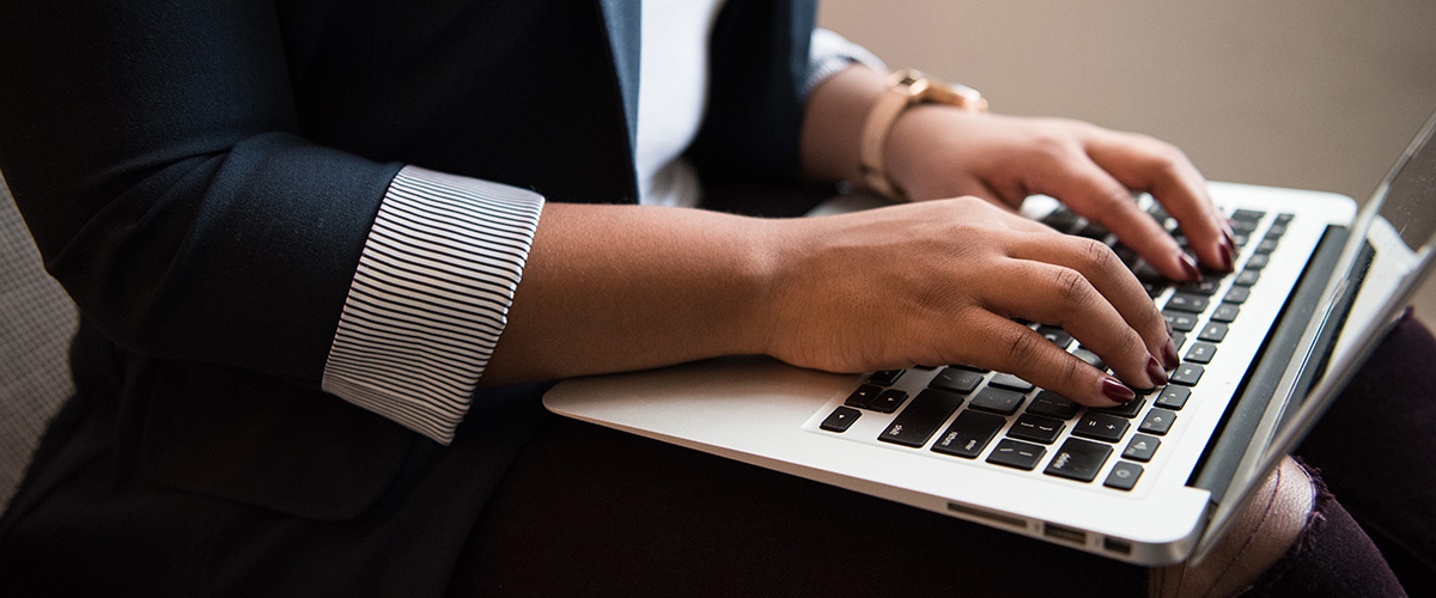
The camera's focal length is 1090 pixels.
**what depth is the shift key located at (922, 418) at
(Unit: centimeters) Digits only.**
47.0

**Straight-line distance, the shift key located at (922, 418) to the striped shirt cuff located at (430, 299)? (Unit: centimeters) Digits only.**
22.6

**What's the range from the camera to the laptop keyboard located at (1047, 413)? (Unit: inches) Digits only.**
18.4

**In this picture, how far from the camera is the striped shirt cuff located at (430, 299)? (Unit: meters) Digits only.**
0.496

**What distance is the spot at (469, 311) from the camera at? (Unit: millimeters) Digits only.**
499

